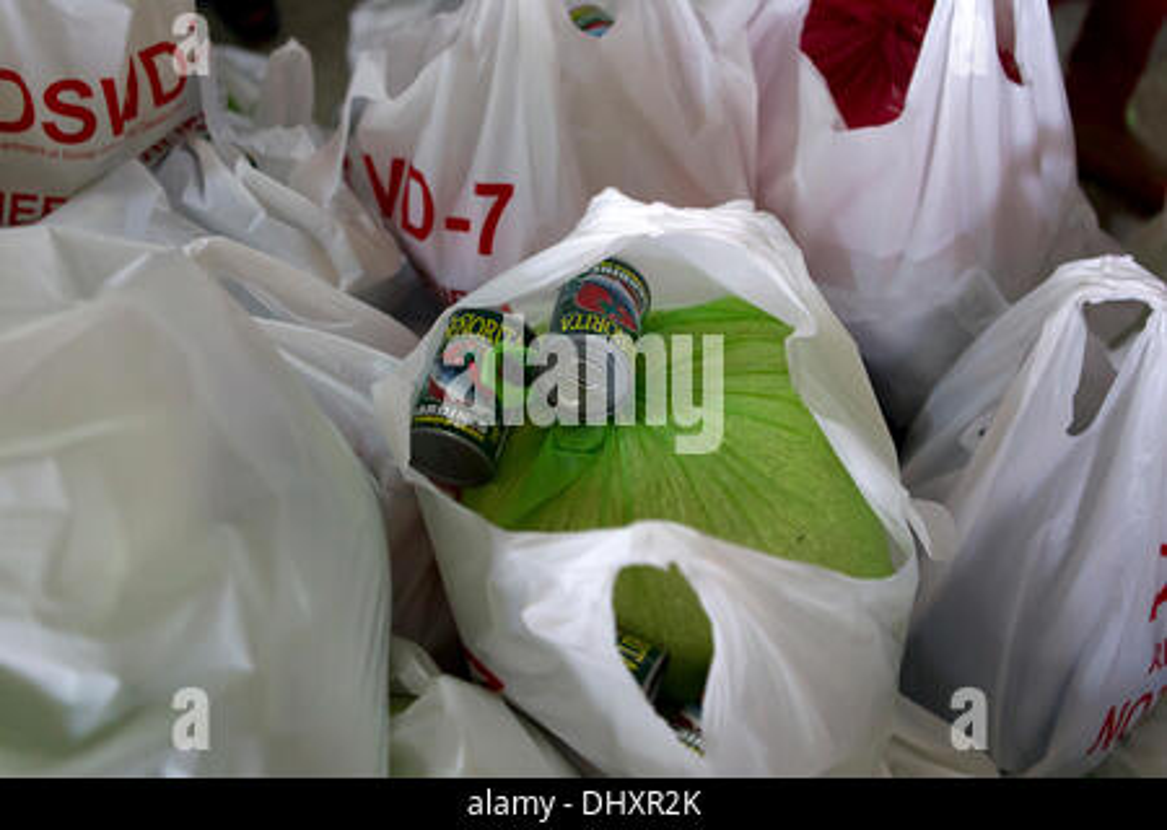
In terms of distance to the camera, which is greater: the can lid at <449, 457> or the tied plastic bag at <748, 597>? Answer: The farther one is the can lid.
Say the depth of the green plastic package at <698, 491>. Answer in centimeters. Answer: 78.7 cm, roughly.
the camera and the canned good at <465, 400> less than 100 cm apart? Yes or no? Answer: yes
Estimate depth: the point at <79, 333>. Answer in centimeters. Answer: That's 70.4 cm.
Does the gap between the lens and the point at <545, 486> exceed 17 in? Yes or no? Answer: yes
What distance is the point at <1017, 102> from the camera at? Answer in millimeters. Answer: The depth is 940 mm.
